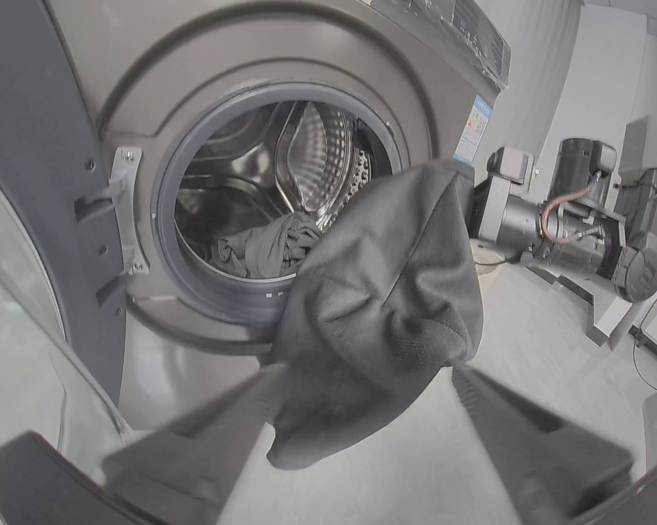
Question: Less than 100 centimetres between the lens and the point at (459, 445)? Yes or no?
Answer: yes

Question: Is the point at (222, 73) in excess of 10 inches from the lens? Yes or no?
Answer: no

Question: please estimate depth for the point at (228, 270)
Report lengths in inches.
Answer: 17.6 inches

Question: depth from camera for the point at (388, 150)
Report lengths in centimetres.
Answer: 28.2 centimetres

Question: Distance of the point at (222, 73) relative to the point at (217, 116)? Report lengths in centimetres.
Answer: 3.9 centimetres

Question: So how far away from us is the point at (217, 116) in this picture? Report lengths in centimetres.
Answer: 18.3 centimetres

